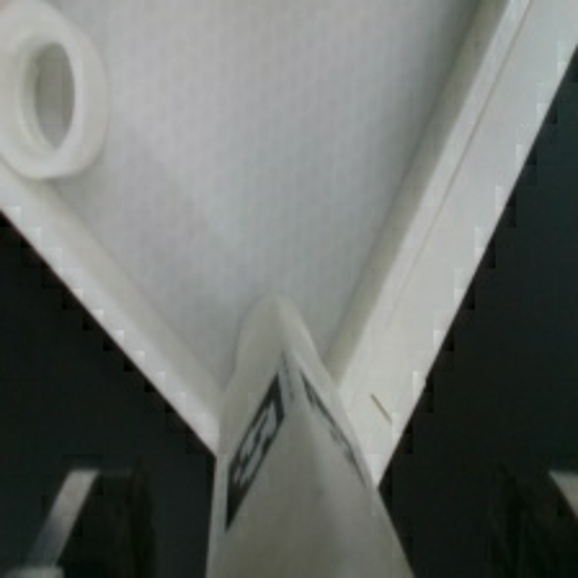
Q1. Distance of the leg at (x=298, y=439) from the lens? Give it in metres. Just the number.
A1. 0.082

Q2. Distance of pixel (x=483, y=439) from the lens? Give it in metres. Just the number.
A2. 0.202

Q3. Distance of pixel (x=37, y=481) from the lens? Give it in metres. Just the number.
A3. 0.177

